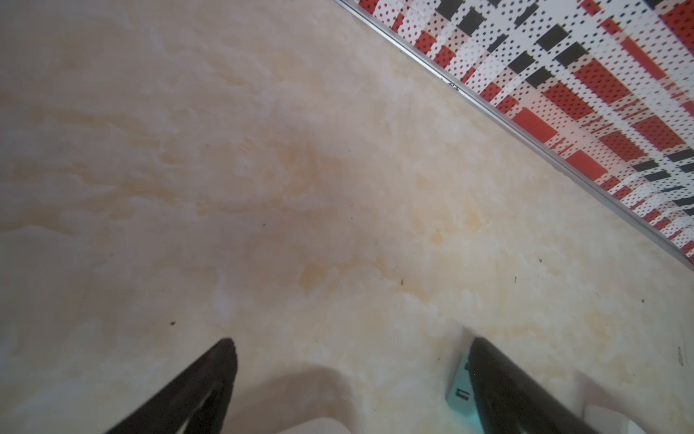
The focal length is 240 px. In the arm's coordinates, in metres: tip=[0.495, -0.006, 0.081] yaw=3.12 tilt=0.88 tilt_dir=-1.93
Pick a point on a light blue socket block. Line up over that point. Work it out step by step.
Light blue socket block: at (461, 396)
Spot straight below the gripper: (309, 338)
Gap right in the picture ≈ 0.116 m
Gap up in the picture ≈ -0.043 m
Picture right, in the arm's axes = (cos(yaw), sin(yaw)) = (cos(3.12), sin(3.12)) = (-1.000, 0.022)
Picture up, in the arm's axes = (-sin(yaw), cos(yaw)) = (-0.022, -1.000)
Move = gap right · picture right + gap up · picture up = 0.116 · (-1.000, 0.022) + (-0.043) · (-0.022, -1.000) = (-0.115, 0.046) m
Target = tip + move = (0.495, -0.006) + (-0.115, 0.046) = (0.380, 0.040) m
Distance to move = √((-0.115)² + 0.046²) = 0.124 m
Lined up already (within 0.02 m)? 0.124 ≥ 0.02, so no
